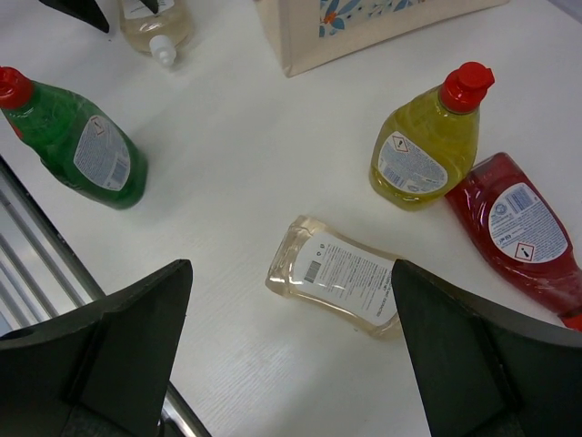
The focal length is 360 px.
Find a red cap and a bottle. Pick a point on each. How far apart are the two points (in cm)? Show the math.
Red cap: at (464, 90), depth ≈ 24.5 cm
Bottle: at (425, 149), depth ≈ 31.1 cm
Offset in the image plane ≈ 2.8 cm
Depth offset = 31.1 - 24.5 = 6.6 cm
Distance = √(offset in the image plane² + depth offset²) = √(2.8² + 6.6²) = 7.2 cm
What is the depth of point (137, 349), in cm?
10.0
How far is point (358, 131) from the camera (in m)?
0.457
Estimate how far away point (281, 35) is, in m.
0.428
